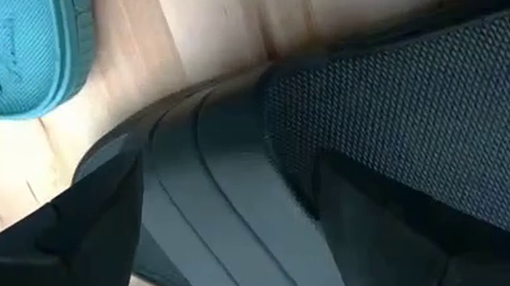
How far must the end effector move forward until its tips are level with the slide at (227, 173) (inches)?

0.3

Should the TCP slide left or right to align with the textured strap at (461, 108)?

right

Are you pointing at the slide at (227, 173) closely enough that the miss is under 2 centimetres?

yes

